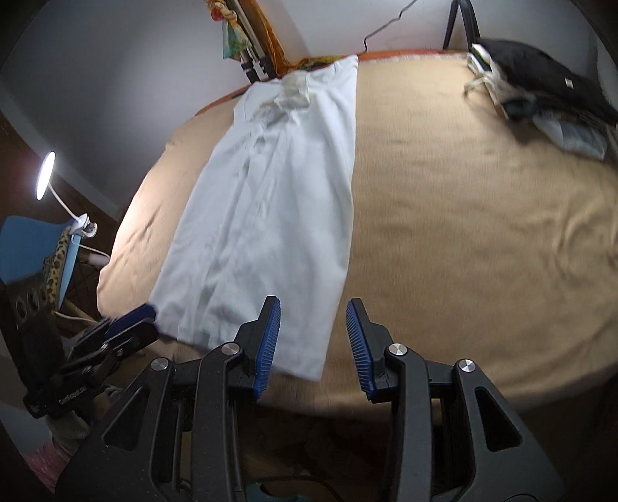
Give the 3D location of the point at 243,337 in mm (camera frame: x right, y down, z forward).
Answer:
(-25, 34, 80)

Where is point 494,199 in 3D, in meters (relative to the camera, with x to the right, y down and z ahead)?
(0.170, -0.041, 0.169)

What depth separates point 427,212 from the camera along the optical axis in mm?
188

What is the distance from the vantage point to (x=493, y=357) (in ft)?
0.376

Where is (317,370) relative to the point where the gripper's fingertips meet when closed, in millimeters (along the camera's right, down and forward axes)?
(3, 54, 23)

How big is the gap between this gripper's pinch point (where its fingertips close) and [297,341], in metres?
0.055

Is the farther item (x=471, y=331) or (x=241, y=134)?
(x=241, y=134)

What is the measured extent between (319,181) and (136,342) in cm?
21.8

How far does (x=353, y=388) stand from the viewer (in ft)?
0.468

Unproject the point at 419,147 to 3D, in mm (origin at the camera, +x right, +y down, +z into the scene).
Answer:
(119, -105, 227)

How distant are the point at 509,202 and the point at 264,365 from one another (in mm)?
233

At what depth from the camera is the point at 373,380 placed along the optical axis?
64 mm

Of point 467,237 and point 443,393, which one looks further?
point 467,237

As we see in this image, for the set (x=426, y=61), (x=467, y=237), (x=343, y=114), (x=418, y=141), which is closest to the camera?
(x=467, y=237)

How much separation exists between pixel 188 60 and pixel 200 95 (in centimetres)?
13.7

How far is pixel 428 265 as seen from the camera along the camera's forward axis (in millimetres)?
167

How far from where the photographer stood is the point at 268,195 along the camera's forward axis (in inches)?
10.02

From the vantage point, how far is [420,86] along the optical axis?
29.1cm

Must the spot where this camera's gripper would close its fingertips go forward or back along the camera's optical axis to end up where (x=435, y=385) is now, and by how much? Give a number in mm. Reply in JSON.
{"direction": "back", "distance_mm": 71}

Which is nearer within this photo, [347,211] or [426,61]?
[347,211]

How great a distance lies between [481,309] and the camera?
0.135m

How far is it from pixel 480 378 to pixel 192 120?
74.6cm

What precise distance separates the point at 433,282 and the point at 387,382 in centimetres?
12.0

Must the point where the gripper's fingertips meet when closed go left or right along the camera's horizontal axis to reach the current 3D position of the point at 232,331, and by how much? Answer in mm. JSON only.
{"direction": "left", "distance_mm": 69}

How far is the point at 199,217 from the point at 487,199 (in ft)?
1.057

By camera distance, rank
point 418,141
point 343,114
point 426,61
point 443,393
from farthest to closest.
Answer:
point 426,61 > point 343,114 > point 418,141 > point 443,393

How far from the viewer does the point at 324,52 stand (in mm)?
453
